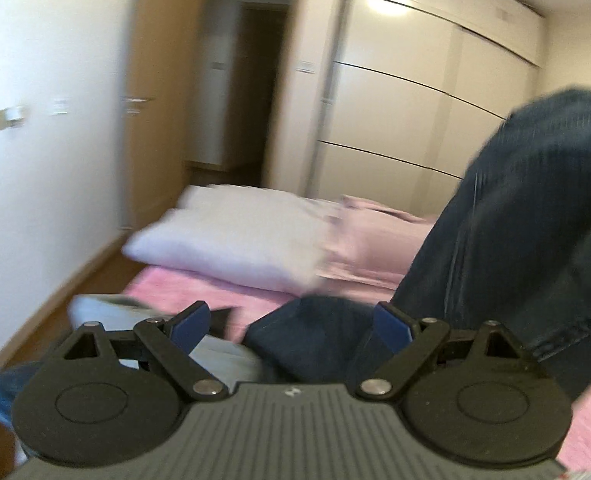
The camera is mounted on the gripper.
Q: Work out how far the wardrobe @ [423, 107] is from the camera's viewpoint. Answer in metres. No need to be exact. Write unknown for anything that's not in the picture.
A: The depth is 1.9 m.
Q: Camera-to-point [278, 298] range, in metres? No need to be exact.
A: It's roughly 0.9 m from the lens.
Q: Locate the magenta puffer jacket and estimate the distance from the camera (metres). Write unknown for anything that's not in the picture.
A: unknown
Q: What is the distance between point [411, 86] and point [90, 334], measured point to point, in metres? No need to be exact.
A: Straight line: 2.4 m.
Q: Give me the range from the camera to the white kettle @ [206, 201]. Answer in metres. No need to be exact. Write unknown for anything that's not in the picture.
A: unknown
Q: The white pillow @ [231, 238] vs point [357, 89]: is the first one farther from the camera? (yes/no)
Write unknown for anything that's not in the picture.
A: No.
